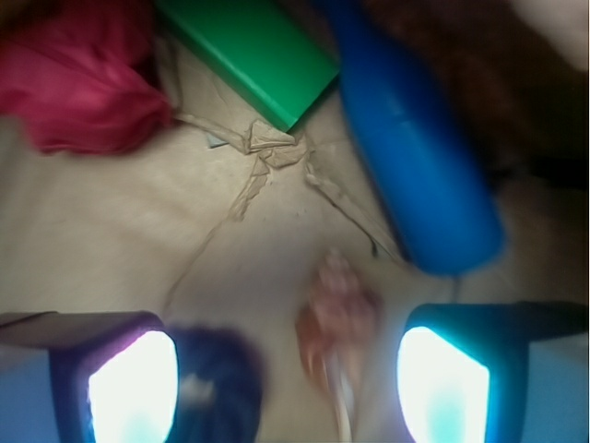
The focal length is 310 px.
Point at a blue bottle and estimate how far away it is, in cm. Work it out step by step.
Location: (415, 157)
Edge pixels: (360, 149), (449, 109)
Apparent size = √((449 − 360)² + (149 − 109)²) = 98 px
Actual size ≈ 3.3 cm
Distance from the camera = focal length × actual size / apparent size = 310 × 3.3 / 98 = 10.4 cm
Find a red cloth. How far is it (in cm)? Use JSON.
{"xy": [77, 77], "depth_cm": 8.3}
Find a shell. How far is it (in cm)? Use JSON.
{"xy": [337, 317], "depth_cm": 12.0}
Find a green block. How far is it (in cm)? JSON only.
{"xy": [248, 51], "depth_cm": 10.5}
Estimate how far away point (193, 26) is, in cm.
10.1
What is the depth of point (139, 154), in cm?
11.9
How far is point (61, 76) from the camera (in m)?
0.08
